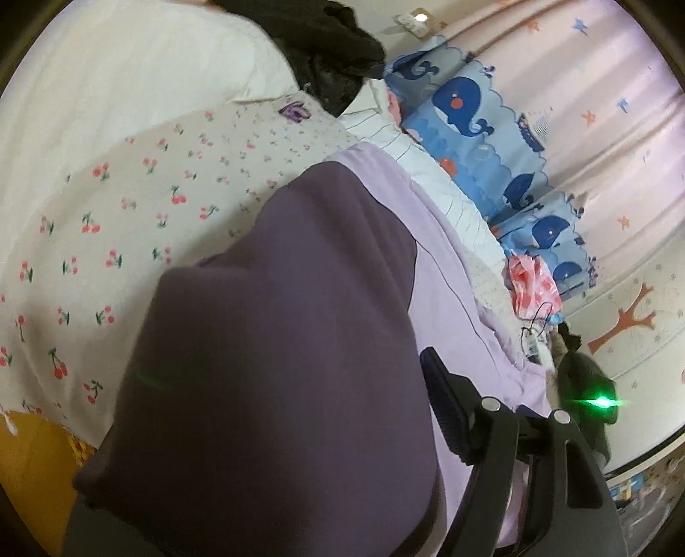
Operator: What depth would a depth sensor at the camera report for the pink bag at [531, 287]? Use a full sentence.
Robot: Measured from the camera, the pink bag at [531, 287] is 34.0 in away.
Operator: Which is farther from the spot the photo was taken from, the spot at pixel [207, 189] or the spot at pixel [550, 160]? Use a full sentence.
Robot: Between the spot at pixel [550, 160] and the spot at pixel [207, 189], the one that lies farther from the camera is the spot at pixel [550, 160].
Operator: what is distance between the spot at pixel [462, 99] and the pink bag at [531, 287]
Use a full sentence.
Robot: The spot at pixel [462, 99] and the pink bag at [531, 287] sit about 31.2 in from each other.
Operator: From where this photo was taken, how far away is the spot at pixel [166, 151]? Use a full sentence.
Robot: Measured from the camera, the spot at pixel [166, 151] is 5.9 in away.
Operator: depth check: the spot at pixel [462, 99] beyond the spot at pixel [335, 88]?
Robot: Yep
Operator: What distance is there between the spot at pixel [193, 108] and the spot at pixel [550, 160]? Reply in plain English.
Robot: Straight-line distance, the spot at pixel [193, 108] to the spot at pixel [550, 160]: 52.4 in.
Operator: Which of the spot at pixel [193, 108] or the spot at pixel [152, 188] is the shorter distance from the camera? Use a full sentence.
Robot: When the spot at pixel [193, 108] and the spot at pixel [152, 188] are compared by distance to the camera, the closer is the spot at pixel [152, 188].
